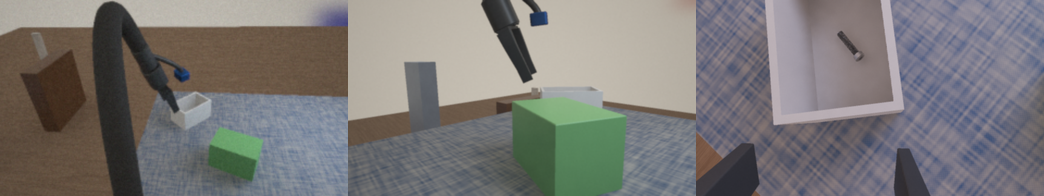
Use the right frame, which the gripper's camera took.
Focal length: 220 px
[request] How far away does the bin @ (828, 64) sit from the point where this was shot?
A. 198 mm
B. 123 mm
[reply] A. 198 mm
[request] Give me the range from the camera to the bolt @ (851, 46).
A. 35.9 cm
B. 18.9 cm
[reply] B. 18.9 cm
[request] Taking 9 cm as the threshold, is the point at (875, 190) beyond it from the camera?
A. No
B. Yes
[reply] B. Yes
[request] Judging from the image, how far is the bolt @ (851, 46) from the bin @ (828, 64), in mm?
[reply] 26 mm
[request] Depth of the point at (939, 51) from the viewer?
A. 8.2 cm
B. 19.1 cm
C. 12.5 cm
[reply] B. 19.1 cm
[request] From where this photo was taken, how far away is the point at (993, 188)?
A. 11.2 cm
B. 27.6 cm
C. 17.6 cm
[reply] C. 17.6 cm
